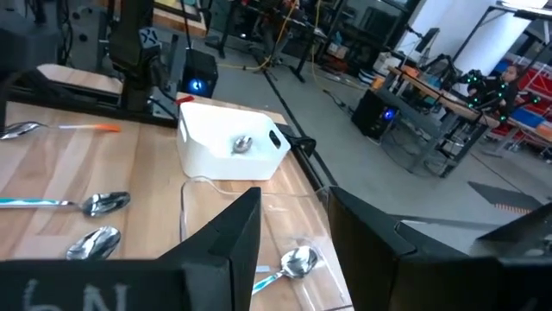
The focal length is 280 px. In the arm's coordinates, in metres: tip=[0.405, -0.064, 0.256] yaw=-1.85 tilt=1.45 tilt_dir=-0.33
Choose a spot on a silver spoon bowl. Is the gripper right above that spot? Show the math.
Silver spoon bowl: pixel (95, 246)
Spot straight below the gripper: below the picture
Offset right in the picture ≈ -0.137 m
Offset up in the picture ≈ 0.137 m
Picture right, in the arm's axes = (cos(yaw), sin(yaw)) = (cos(-1.85), sin(-1.85)) = (-0.276, -0.961)
Picture up, in the arm's axes = (-sin(yaw), cos(yaw)) = (0.961, -0.276)
Move = offset right · picture right + offset up · picture up = -0.137 · (-0.276, -0.961) + 0.137 · (0.961, -0.276) = (0.169, 0.094) m
Target = tip + move = (0.405, -0.064) + (0.169, 0.094) = (0.574, 0.030) m
Length of the move = √(0.169² + 0.094²) = 0.193 m
Lined up (within 0.02 m)? 0.193 ≥ 0.02, so no
